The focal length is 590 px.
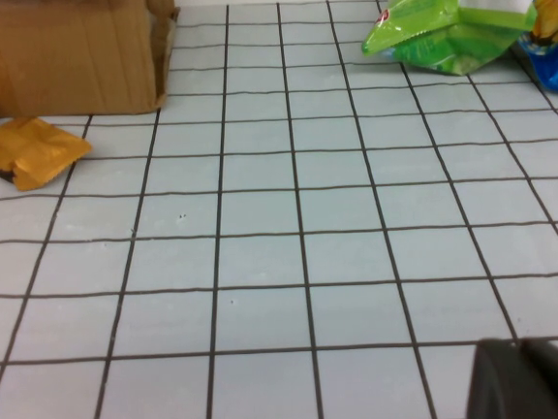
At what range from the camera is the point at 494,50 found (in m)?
0.44

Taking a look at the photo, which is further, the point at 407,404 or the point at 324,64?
the point at 324,64

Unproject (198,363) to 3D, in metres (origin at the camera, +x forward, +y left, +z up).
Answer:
(0.269, 0.037, -0.071)

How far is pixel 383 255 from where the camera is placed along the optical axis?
0.32 meters

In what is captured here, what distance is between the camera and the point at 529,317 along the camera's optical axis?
0.29m

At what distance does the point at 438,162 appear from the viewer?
0.38 m

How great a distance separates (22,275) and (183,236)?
0.281ft

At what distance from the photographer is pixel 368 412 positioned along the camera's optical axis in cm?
25.1

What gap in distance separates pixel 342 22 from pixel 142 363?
1.234ft

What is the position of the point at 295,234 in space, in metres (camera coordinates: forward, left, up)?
(0.333, -0.010, -0.014)

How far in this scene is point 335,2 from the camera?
0.57 meters

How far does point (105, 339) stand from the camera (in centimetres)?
27.9

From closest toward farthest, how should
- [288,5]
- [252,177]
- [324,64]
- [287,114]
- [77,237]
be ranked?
[77,237] → [252,177] → [287,114] → [324,64] → [288,5]

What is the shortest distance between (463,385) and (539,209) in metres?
0.14

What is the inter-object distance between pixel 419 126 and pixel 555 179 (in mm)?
95

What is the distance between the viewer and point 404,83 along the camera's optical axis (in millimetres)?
456

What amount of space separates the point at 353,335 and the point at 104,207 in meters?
0.17

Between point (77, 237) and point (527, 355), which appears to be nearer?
point (527, 355)

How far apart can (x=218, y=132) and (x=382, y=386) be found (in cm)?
21.7

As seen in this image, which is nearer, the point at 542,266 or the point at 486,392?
the point at 486,392

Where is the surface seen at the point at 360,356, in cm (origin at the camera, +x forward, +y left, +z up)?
(27.3, -3.8, -6.8)

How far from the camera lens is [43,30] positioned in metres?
0.37

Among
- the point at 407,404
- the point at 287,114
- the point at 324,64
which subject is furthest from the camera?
the point at 324,64
